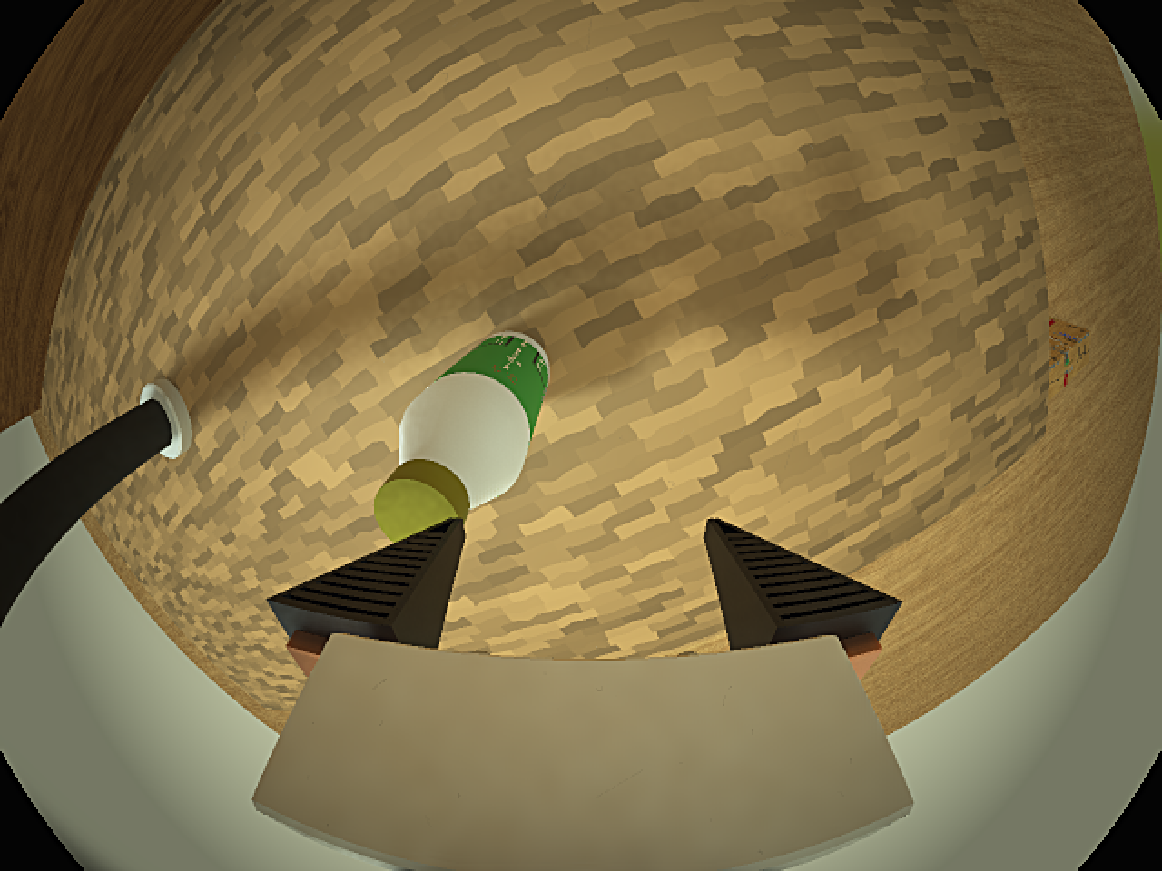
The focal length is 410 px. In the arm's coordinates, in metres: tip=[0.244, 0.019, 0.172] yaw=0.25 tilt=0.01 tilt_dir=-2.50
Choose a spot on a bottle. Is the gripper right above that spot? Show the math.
Bottle: pixel (465, 436)
Spot straight below the gripper: (587, 368)
Gap right in the picture ≈ -0.042 m
Gap up in the picture ≈ 0.013 m, after correcting for the viewing angle (in raw pixels, the point is below the landing spot)
Picture right, in the arm's axes = (cos(yaw), sin(yaw)) = (cos(0.25), sin(0.25)) = (0.969, 0.247)
Picture up, in the arm's axes = (-sin(yaw), cos(yaw)) = (-0.247, 0.969)
Move = gap right × picture right + gap up × picture up = -0.042 × (0.969, 0.247) + 0.013 × (-0.247, 0.969) = (-0.044, 0.002) m
Target = tip + move = (0.244, 0.019) + (-0.044, 0.002) = (0.200, 0.021) m
Distance to move = √((-0.044)² + 0.002²) = 0.044 m
Lined up (within 0.02 m)? 0.044 ≥ 0.02, so no
